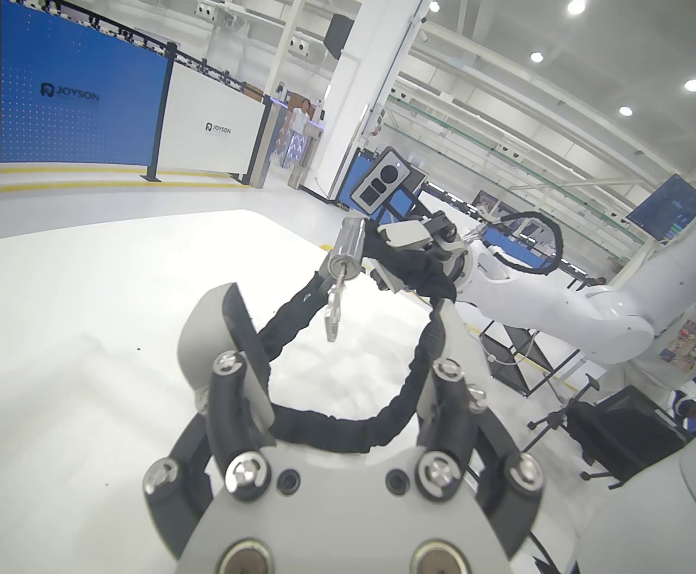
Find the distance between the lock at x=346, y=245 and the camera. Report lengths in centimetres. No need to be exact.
Roughly 14 centimetres.
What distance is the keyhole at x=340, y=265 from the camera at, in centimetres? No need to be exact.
Roughly 14 centimetres.
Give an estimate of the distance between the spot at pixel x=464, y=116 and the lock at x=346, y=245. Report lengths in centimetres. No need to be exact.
Roughly 554 centimetres.
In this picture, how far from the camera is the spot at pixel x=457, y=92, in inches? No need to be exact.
Roughly 163 inches.
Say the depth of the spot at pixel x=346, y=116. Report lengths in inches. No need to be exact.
Roughly 155 inches.
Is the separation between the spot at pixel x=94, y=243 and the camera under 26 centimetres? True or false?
False.
